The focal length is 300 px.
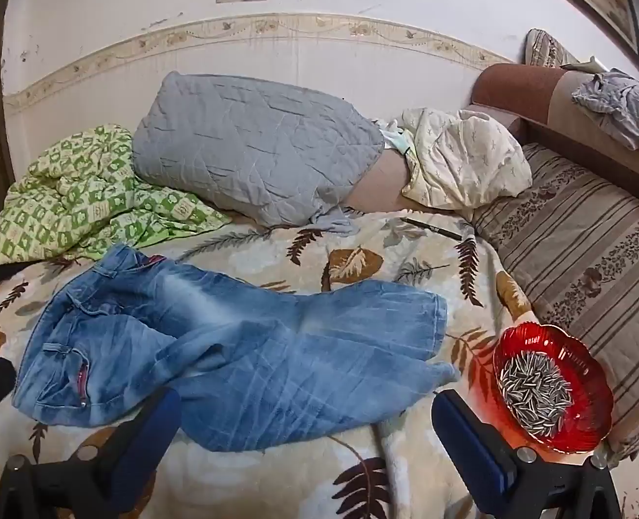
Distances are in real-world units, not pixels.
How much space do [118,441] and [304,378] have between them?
20.8 centimetres

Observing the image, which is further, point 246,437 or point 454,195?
point 454,195

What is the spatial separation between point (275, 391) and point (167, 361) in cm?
10.9

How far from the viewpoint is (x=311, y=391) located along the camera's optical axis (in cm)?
24.8

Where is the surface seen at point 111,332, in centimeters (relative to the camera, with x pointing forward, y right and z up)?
(30.4, -26.1, -8.3)

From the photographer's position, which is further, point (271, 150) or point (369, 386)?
point (271, 150)

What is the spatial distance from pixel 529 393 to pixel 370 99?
0.956 m

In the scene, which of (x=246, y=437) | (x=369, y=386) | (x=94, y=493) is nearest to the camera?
(x=94, y=493)

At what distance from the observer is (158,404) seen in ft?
0.269

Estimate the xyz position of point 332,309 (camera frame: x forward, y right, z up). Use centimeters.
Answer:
(35.1, 1.5, -5.9)

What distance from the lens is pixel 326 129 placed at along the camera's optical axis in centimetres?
64.1

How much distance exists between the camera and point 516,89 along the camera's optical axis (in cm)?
66.0

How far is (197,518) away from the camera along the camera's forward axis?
17.0 cm

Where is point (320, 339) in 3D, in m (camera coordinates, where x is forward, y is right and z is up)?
(0.295, 0.001, -0.080)

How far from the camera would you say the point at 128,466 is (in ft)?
0.181

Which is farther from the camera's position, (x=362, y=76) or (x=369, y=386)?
(x=362, y=76)

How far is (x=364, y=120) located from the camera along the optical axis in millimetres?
690

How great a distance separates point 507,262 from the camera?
1.807 feet

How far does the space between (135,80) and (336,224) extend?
0.882 m

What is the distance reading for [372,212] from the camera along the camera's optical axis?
77.3 cm

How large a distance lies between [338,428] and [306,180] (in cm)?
47.9

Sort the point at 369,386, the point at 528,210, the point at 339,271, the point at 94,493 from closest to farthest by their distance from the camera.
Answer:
the point at 94,493, the point at 369,386, the point at 339,271, the point at 528,210

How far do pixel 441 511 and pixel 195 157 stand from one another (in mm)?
723
